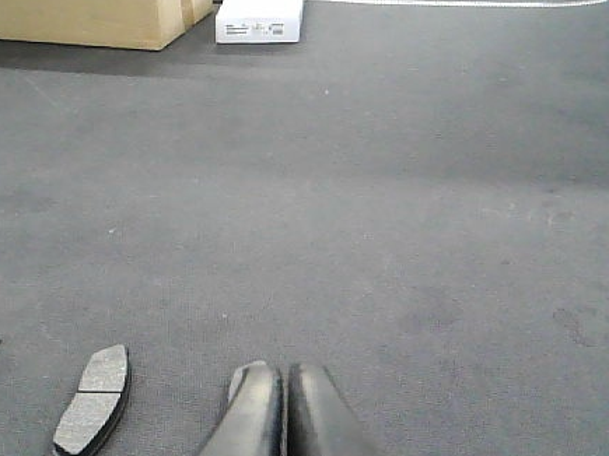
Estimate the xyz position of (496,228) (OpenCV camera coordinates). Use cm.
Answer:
(18.2, 0.1, 66.7)

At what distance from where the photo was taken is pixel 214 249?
0.644 metres

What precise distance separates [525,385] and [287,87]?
0.620 m

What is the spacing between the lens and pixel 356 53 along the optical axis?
110.8 cm

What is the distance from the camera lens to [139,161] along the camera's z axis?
0.804 meters

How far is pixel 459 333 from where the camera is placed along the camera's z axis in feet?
1.772

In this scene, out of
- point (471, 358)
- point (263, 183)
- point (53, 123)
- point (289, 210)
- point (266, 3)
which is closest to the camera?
point (471, 358)

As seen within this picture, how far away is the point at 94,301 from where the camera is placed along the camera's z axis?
0.582 m

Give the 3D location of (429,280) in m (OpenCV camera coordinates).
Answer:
(0.107, 0.045, 0.600)

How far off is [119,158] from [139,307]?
291 mm

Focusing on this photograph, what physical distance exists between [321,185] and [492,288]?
0.763 ft

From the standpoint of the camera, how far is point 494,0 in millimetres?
1338

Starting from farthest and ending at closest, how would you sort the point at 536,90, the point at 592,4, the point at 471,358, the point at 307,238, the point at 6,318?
the point at 592,4, the point at 536,90, the point at 307,238, the point at 6,318, the point at 471,358

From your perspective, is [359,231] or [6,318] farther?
[359,231]

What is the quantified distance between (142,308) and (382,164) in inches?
13.35

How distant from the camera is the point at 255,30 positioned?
3.783 ft

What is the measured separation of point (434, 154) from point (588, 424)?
1.327ft

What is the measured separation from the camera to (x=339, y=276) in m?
0.606

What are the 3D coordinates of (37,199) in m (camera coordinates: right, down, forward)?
(-0.283, -0.030, 0.731)

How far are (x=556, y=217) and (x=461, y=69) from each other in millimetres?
425

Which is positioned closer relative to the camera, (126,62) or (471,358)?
(471,358)

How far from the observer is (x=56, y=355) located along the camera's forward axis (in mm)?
525

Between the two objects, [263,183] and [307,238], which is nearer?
[307,238]
